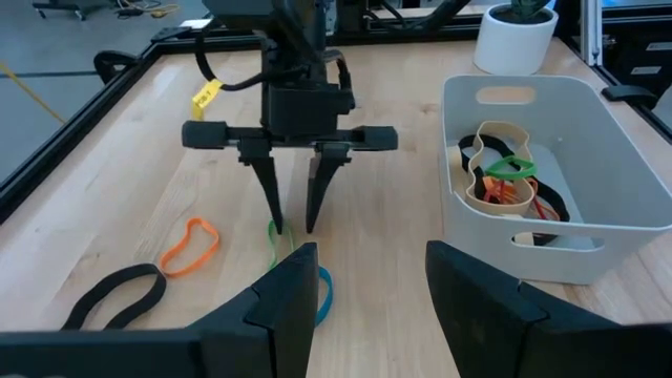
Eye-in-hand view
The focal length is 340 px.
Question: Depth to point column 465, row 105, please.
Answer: about 14.4 in

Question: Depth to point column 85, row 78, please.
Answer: about 95.6 in

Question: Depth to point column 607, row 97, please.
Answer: about 17.3 in

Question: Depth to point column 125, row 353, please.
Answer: about 1.4 in

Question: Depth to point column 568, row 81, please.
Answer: about 13.0 in

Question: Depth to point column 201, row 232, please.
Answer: about 12.8 in

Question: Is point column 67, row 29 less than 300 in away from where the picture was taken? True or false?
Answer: true

